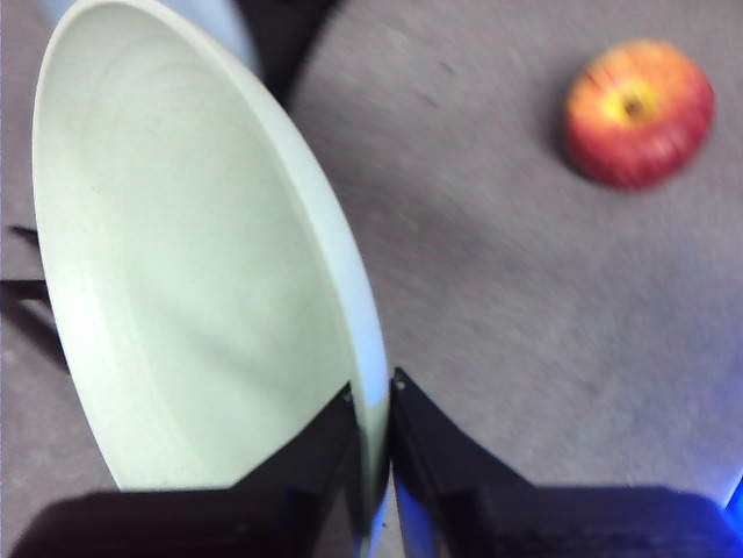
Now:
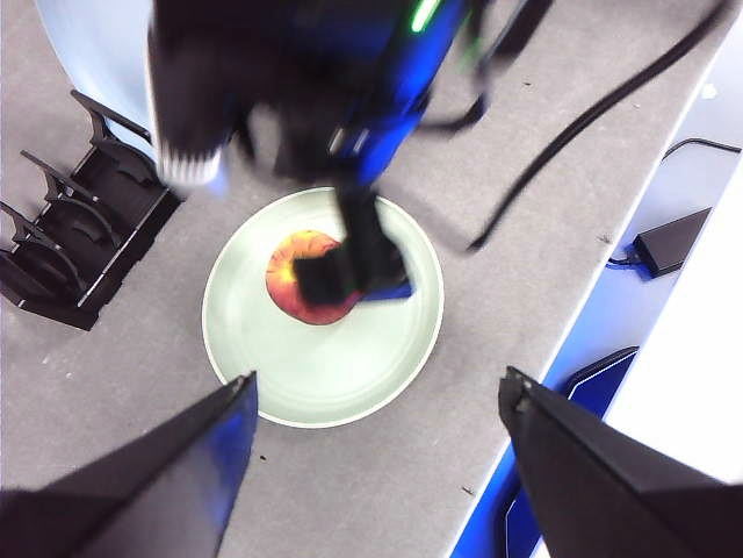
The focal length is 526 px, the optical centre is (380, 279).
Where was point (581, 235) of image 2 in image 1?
out of view
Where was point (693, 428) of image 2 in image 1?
out of view
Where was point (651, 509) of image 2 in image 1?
on the gripper
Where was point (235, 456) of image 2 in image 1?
on the gripper
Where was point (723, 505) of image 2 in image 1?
on the gripper
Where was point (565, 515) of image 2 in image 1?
on the gripper
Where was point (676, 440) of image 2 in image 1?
out of view
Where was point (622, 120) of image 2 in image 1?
out of view
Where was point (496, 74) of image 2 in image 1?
out of view
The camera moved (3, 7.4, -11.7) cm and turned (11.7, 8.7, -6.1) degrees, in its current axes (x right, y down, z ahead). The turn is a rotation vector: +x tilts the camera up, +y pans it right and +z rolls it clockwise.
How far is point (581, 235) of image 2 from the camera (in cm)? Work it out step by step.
In image 1: out of view, so can't triangulate
Depth by eye ≈ 41.8 cm
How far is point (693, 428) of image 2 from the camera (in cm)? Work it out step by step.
In image 1: out of view, so can't triangulate
Depth by eye ≈ 38.3 cm
